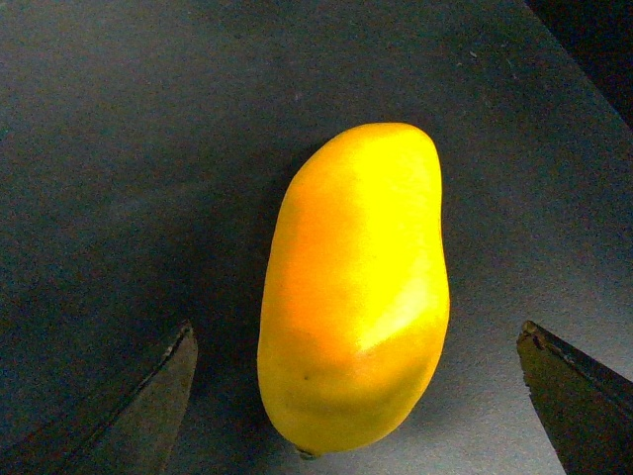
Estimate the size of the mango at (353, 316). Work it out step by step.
Physical size ≈ 10.3 cm
Edge pixels: (353, 128), (353, 448)
Size in the image = 448 - 128 = 320 px
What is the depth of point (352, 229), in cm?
11.7
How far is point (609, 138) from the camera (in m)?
0.185
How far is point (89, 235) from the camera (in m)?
0.167
